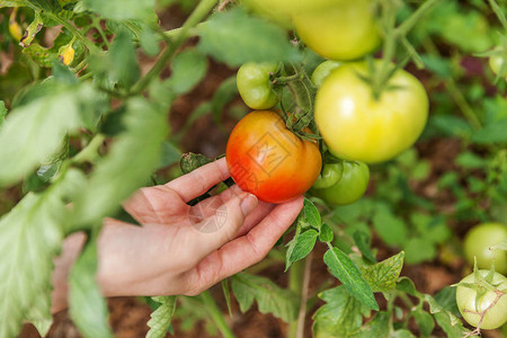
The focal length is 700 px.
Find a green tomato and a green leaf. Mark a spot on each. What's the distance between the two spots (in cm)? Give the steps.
Green tomato: pixel (370, 114), depth ≈ 40.4 cm
Green leaf: pixel (123, 165), depth ≈ 35.3 cm
Difference in the image plane ≈ 13.7 cm
Depth difference = 40.4 - 35.3 = 5.1 cm
Total distance = √(difference in the image plane² + depth difference²) = √(13.7² + 5.1²) = 14.6 cm
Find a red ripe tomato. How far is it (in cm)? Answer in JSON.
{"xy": [272, 158], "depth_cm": 51.4}
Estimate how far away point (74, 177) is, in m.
0.402
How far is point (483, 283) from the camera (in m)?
0.527
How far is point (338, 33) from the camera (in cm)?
40.3
